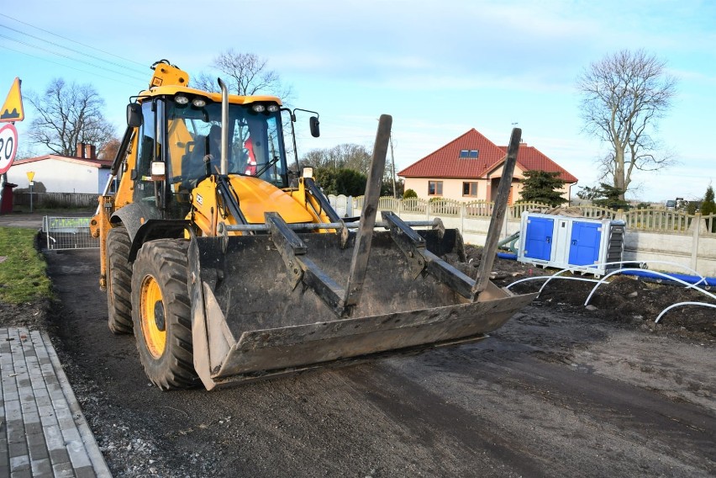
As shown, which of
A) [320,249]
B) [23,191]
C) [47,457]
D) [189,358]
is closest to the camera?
[47,457]

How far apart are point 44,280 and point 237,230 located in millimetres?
6903

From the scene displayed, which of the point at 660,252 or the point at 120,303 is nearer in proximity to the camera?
the point at 120,303

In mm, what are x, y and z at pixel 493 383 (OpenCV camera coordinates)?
(1304, 1385, 5480)

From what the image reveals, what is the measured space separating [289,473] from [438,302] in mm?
2337

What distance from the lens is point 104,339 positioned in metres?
6.74

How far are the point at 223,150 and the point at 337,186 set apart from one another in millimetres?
37624

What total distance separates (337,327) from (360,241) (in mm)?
602

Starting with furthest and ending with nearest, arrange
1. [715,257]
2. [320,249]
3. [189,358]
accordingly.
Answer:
1. [715,257]
2. [320,249]
3. [189,358]

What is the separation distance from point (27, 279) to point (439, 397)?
7.95 metres

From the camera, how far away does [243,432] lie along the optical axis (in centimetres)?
423

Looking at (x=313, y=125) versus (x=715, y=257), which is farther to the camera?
(x=715, y=257)

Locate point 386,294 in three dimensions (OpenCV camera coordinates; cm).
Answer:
(28, 52, 542)

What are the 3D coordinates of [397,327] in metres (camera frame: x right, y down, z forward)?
(0.29, 0.64, 4.13)

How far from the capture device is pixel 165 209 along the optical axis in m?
5.91

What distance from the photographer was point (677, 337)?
7.64 meters

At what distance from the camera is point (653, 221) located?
1486 cm

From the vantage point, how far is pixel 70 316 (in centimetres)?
793

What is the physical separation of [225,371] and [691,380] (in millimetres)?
4703

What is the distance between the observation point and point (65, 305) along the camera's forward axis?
342 inches

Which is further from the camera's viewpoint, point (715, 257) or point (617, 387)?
point (715, 257)

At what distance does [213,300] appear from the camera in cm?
400

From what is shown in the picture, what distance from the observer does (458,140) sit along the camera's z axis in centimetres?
4716
